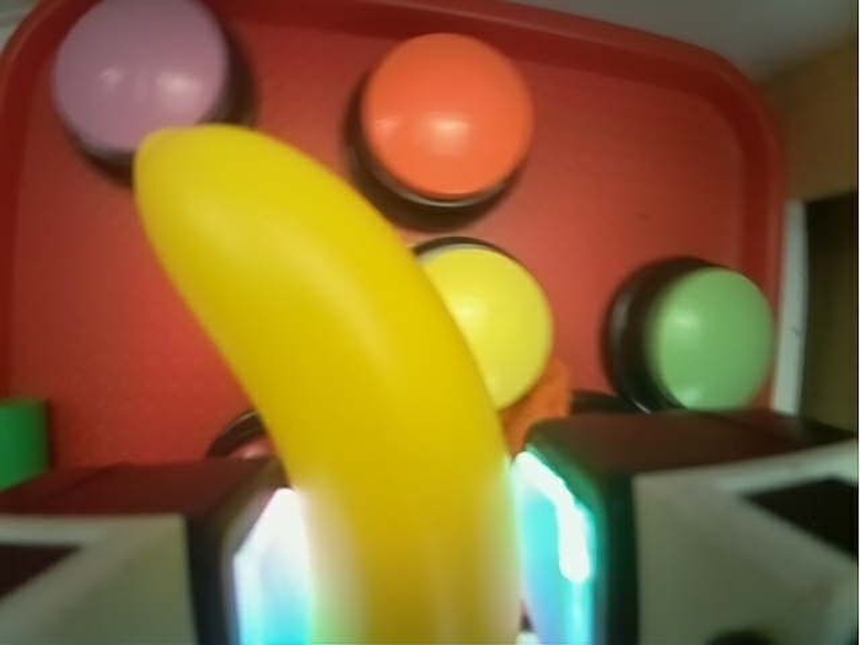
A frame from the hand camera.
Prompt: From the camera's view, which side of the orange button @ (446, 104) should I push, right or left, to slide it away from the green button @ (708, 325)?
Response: right

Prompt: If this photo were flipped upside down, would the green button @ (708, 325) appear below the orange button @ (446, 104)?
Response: no

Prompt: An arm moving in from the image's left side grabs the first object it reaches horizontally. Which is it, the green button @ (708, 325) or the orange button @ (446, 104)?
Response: the orange button

